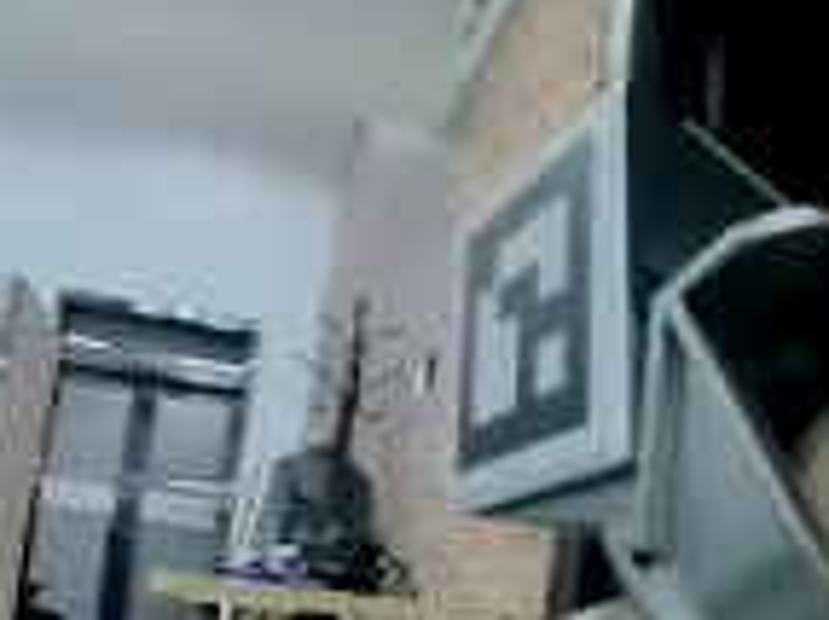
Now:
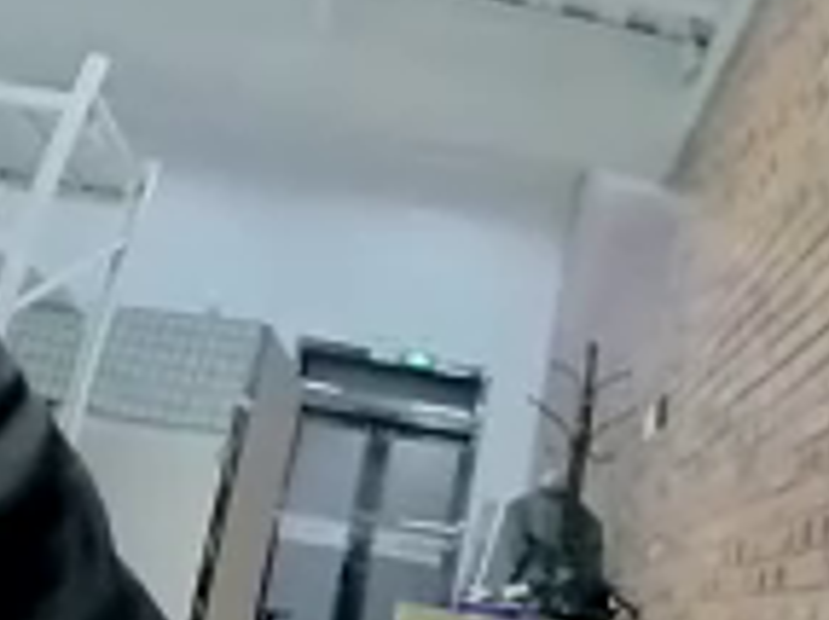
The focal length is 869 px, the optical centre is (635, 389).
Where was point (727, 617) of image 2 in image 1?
[493, 574]
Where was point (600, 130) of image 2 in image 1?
[375, 78]
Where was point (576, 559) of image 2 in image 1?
[345, 518]
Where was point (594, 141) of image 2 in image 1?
[369, 90]
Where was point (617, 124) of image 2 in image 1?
[393, 73]
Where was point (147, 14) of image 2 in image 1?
out of view
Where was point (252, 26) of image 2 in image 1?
out of view
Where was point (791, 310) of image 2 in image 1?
hidden
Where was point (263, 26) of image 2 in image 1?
out of view
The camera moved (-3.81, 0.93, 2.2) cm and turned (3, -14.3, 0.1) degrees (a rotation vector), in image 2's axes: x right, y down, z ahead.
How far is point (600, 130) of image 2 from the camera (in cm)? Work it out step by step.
Match in image 1: (375, 78)
Lens distortion: too large to triangulate
Estimated depth: about 304.2 cm
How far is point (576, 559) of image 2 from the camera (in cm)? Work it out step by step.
Match in image 1: (345, 518)
Lens distortion: small
Corrected for the turn = (345, 518) rotated by (-3, 14.3, -0.1) degrees = (571, 558)
Disparity in x = 571 - 576 = -5 px, too small to triangulate
Estimated depth: about 255.5 cm
